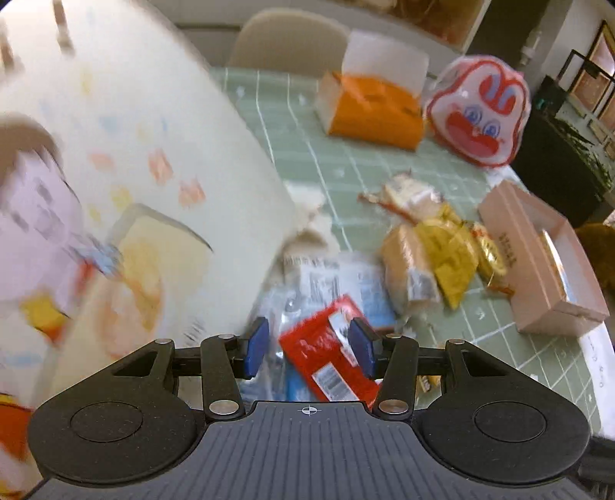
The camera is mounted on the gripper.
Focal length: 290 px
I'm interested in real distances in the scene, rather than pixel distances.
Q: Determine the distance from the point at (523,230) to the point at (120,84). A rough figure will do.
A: 38 cm
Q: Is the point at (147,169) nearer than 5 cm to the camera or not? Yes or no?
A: no
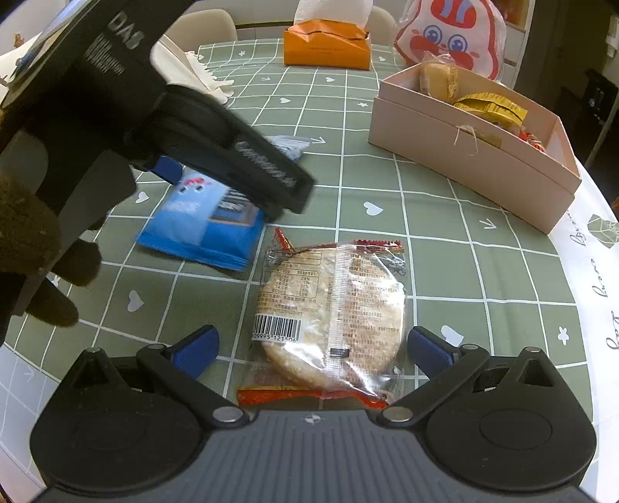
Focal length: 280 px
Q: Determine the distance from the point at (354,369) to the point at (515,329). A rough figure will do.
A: 12 cm
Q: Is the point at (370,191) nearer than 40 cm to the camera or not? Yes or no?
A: yes
